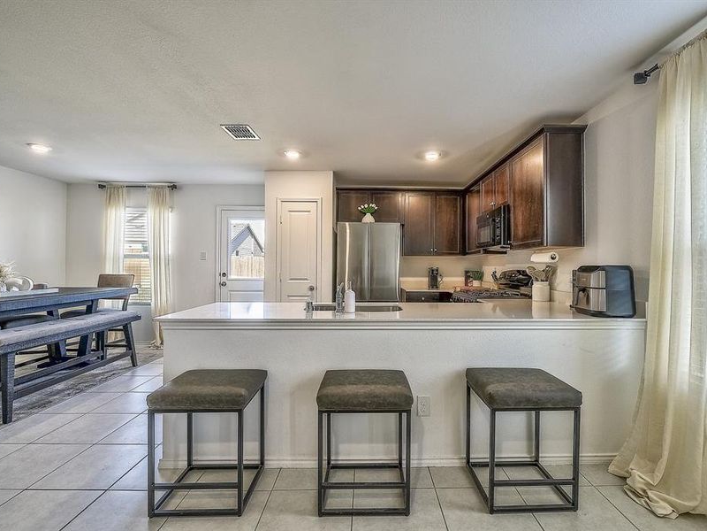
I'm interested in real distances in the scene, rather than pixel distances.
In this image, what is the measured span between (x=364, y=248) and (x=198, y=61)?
9.09 feet

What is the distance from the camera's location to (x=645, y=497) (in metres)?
1.70

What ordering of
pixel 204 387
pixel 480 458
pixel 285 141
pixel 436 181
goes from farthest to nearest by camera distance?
pixel 436 181 > pixel 285 141 > pixel 480 458 > pixel 204 387

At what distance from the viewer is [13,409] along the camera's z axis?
10.2ft

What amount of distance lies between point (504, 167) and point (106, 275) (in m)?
5.42

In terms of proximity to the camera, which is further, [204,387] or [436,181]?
[436,181]

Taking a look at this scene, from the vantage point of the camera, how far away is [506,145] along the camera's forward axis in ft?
11.0

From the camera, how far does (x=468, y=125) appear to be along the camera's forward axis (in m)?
2.89

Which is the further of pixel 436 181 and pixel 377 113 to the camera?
pixel 436 181

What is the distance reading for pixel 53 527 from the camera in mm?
1684

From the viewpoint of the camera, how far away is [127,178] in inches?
202

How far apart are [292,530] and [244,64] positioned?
2551 millimetres

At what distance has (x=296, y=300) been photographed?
4.53 m

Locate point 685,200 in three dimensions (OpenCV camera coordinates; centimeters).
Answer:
(173, -34, 166)

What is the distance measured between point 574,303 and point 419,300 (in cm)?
245

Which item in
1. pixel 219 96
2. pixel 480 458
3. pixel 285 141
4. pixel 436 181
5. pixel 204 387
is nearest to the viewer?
pixel 204 387

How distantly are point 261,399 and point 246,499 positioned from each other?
49cm

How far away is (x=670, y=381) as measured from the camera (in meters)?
1.67

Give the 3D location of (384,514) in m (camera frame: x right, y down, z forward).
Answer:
(0.16, 1.25, 1.69)

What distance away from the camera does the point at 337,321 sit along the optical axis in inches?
83.2

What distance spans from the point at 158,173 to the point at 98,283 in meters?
1.84

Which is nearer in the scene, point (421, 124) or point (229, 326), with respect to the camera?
point (229, 326)

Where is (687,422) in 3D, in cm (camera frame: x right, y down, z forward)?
(166, 78, 159)
